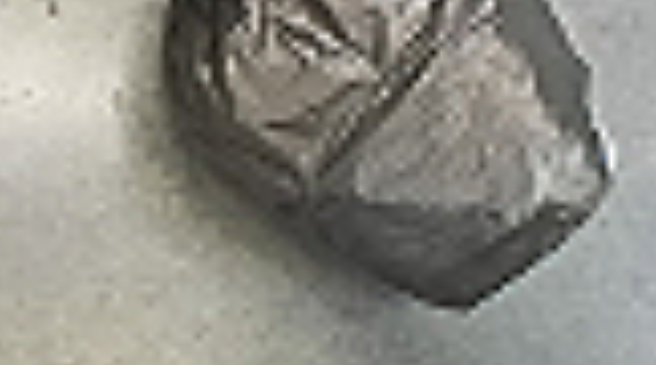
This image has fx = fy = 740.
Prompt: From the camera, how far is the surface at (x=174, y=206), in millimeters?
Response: 635 mm

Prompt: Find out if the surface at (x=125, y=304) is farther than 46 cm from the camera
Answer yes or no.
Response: yes

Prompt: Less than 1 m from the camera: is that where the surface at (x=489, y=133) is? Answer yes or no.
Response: yes

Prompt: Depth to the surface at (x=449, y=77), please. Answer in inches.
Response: 20.5 in

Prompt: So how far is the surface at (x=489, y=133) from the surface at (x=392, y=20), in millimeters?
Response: 104 mm

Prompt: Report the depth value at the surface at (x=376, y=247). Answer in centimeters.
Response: 56.4 cm

